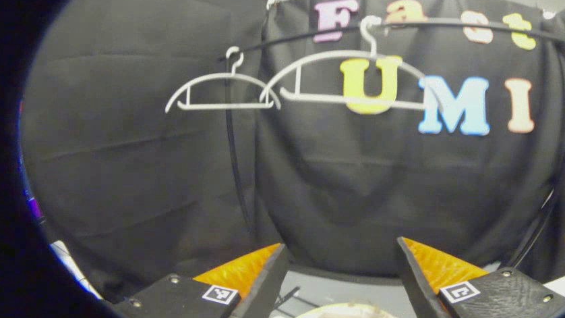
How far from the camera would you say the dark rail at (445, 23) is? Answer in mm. ~218 mm
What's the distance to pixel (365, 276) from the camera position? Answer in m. ~1.11 m
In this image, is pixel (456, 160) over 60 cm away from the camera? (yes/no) yes
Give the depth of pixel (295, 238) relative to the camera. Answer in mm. ~1253 mm
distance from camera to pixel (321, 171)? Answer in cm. ~109 cm
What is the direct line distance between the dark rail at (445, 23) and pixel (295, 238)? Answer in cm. ~134 cm
